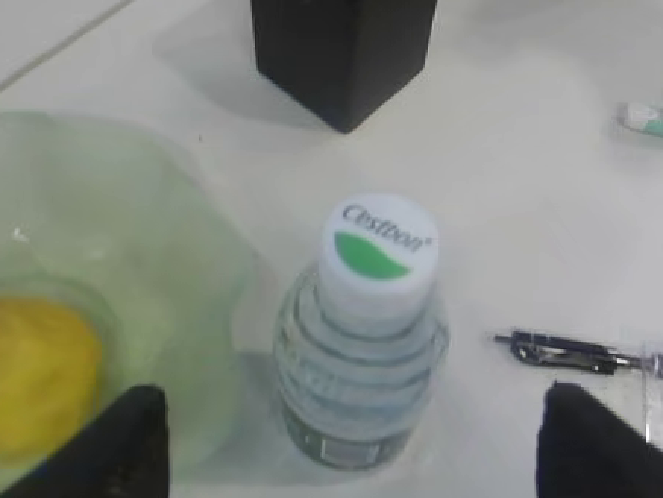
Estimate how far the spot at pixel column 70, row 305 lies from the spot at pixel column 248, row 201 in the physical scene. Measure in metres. 0.103
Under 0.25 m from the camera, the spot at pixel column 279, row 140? no
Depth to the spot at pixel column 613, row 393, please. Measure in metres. 0.354
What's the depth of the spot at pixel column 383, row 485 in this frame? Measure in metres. 0.331
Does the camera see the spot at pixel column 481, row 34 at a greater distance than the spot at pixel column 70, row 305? yes
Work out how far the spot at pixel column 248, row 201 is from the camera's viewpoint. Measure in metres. 0.397
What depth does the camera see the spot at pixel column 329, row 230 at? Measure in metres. 0.196
